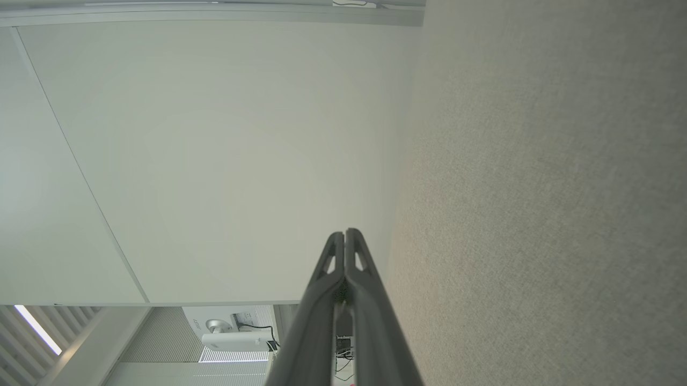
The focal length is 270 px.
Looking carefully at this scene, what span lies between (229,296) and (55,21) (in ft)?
2.894

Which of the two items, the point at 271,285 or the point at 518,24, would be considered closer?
the point at 518,24

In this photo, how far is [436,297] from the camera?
0.953ft

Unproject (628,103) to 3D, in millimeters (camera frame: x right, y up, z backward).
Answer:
(129, 40, -113)

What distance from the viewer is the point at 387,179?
789 mm

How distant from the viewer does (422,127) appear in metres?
0.357

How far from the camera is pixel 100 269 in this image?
2.751 feet

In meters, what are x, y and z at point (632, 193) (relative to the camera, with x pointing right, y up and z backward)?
(0.130, -0.001, -0.113)

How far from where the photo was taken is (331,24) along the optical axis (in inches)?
24.27

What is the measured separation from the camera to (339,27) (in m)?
0.620

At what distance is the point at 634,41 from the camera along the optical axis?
0.109 m

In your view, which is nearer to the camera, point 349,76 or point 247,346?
point 349,76

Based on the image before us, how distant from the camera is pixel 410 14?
61.1 cm

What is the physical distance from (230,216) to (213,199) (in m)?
0.071

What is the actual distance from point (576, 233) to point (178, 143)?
80.6cm

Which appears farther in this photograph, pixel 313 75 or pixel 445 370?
pixel 313 75

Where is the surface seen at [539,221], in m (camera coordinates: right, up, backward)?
(0.119, -0.018, -0.157)

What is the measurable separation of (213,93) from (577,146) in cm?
72.1

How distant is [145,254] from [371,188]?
29.39 inches

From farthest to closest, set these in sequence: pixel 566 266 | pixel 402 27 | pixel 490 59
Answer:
pixel 402 27 > pixel 490 59 > pixel 566 266

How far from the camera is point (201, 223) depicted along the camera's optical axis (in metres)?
0.800

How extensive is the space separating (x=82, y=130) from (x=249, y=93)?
0.451 metres

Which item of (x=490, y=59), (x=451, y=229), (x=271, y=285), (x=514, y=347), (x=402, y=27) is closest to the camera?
(x=514, y=347)
